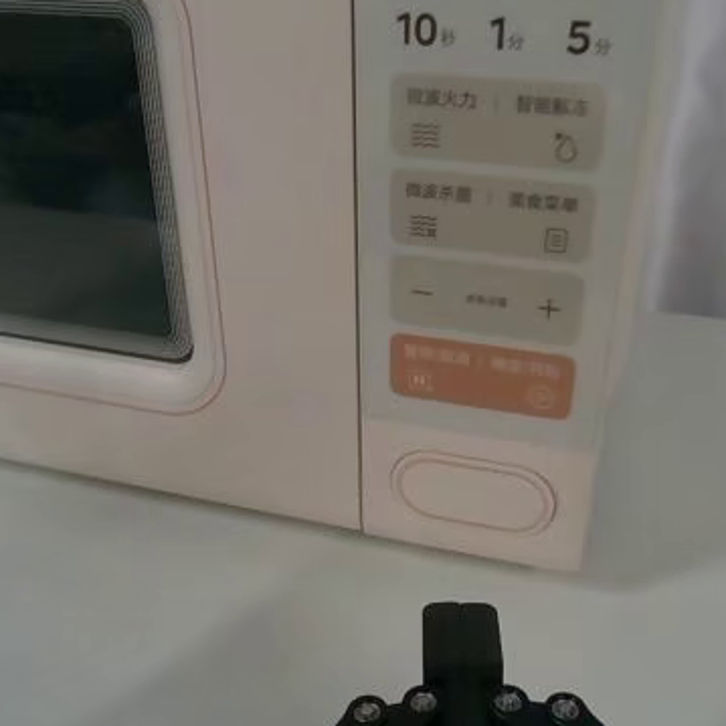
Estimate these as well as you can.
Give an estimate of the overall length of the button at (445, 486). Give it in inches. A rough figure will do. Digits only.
2

